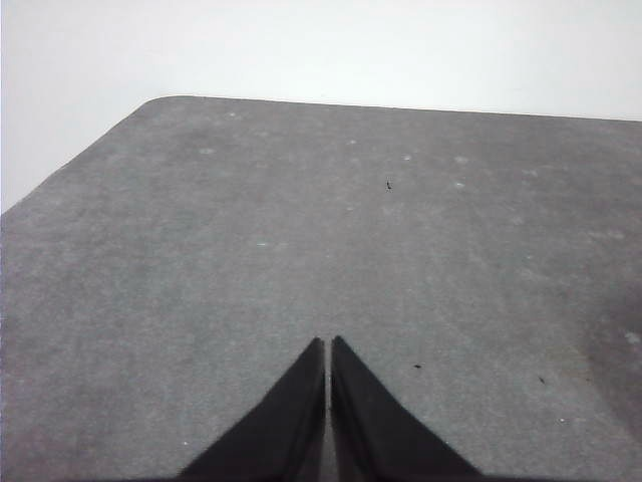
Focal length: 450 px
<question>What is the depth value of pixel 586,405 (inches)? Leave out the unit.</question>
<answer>10.0</answer>
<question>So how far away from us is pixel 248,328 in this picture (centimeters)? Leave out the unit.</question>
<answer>29.4</answer>
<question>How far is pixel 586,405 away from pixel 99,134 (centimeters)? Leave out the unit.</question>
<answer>75.3</answer>
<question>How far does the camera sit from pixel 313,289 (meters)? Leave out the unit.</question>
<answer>0.329</answer>
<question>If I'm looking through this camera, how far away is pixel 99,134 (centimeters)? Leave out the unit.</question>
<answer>73.9</answer>
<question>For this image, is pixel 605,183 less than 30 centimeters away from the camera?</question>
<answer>No</answer>
